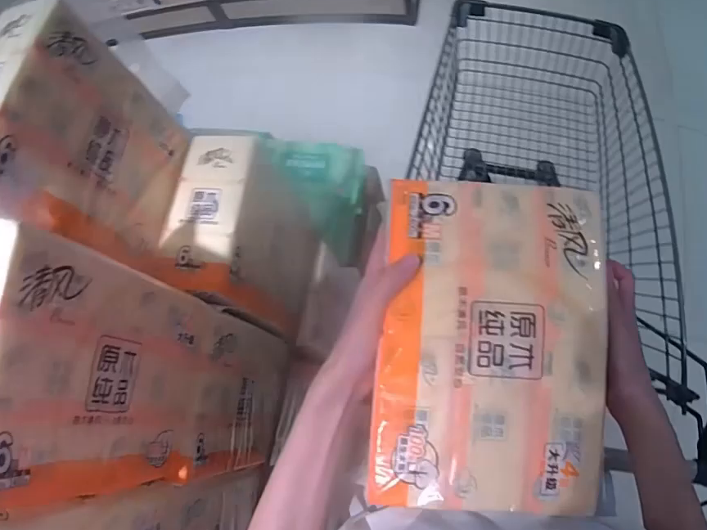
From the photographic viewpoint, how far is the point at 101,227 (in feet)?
1.524

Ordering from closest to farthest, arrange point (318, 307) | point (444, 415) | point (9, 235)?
point (9, 235) < point (444, 415) < point (318, 307)

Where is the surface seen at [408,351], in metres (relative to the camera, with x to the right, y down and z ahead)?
(0.046, 0.071, 0.412)

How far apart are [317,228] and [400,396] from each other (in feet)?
1.569

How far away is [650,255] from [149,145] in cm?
76.9

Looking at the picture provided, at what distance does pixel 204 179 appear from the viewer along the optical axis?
0.575 metres

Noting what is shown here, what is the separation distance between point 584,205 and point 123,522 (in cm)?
52.2

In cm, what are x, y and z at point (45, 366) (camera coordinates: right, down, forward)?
(-21.5, 6.3, 29.9)

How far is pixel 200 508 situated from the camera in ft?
1.755

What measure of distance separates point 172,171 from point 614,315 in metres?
0.508

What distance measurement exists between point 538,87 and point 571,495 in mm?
1014

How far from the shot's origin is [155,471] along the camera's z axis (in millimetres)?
451

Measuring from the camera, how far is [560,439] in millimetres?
368

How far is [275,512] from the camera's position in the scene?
1.338 ft

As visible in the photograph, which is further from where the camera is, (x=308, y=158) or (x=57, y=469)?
(x=308, y=158)

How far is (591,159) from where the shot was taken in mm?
1080

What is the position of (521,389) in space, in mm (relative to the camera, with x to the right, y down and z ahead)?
(138, 98, 386)

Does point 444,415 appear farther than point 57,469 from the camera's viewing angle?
Yes

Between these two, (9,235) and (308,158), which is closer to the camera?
(9,235)

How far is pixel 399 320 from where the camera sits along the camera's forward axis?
41.9 centimetres

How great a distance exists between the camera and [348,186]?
927mm

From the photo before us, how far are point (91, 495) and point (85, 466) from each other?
0.114 feet

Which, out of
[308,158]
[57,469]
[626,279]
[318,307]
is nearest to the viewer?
[57,469]
